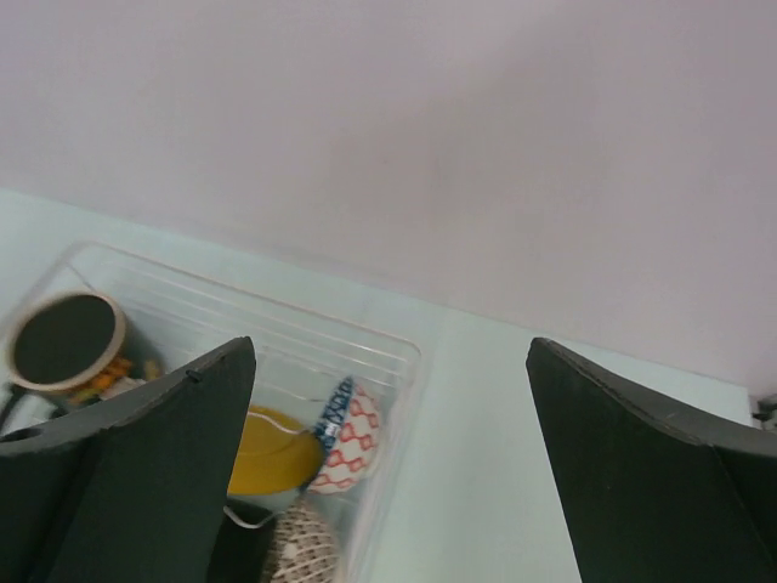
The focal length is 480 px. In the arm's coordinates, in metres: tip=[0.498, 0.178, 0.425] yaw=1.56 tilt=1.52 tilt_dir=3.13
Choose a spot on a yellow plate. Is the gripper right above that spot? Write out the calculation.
Yellow plate: at (276, 460)
Where the gripper would land: (369, 543)
Gap right in the image ≈ -0.084 m
Gap up in the image ≈ 0.051 m
Image right, in the arm's axes = (cos(yaw), sin(yaw)) = (cos(1.56), sin(1.56)) = (0.011, 1.000)
Image up, in the arm's axes = (-sin(yaw), cos(yaw)) = (-1.000, 0.011)
Move = gap right · image right + gap up · image up = -0.084 · (0.011, 1.000) + 0.051 · (-1.000, 0.011) = (-0.052, -0.083) m
New position = tip + move = (0.498, 0.178) + (-0.052, -0.083) = (0.446, 0.095) m
Distance to move = √((-0.052)² + (-0.083)²) = 0.098 m
Lined up (within 0.02 m)? 0.098 ≥ 0.02, so no
